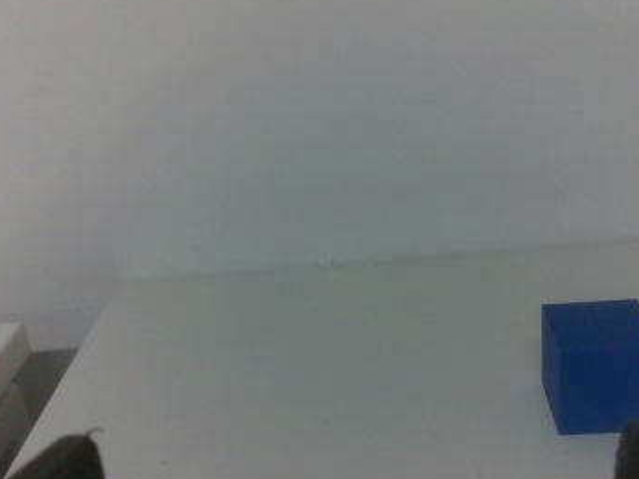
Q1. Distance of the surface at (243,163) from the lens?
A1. Looks like 61.4 centimetres.

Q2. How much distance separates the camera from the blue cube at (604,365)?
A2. Its depth is about 39.5 centimetres.

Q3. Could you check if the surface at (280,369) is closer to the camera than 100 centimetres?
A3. Yep

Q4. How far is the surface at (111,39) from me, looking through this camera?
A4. It's 58.4 centimetres away.

